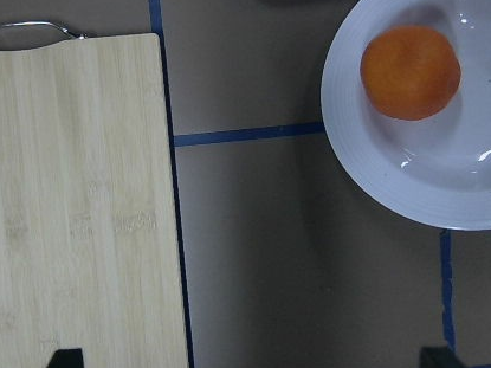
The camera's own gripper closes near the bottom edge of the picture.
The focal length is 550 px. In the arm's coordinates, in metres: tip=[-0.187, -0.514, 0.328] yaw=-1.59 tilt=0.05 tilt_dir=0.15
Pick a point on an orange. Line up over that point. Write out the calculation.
Orange: pixel (409, 63)
Where the gripper would land: (224, 206)
Offset right in the picture ~ 0.142 m
Offset up in the picture ~ 0.116 m
Picture right, in the arm's axes = (cos(yaw), sin(yaw)) = (cos(-1.59), sin(-1.59)) = (-0.019, -1.000)
Picture up, in the arm's axes = (-sin(yaw), cos(yaw)) = (1.000, -0.019)
Move = offset right * picture right + offset up * picture up = 0.142 * (-0.019, -1.000) + 0.116 * (1.000, -0.019) = (0.113, -0.144) m
New position = tip + move = (-0.187, -0.514) + (0.113, -0.144) = (-0.074, -0.658) m
Distance to move = sqrt(0.113**2 + (-0.144)**2) = 0.183 m
Already lined up (within 0.02 m)? 0.183 >= 0.02, so no
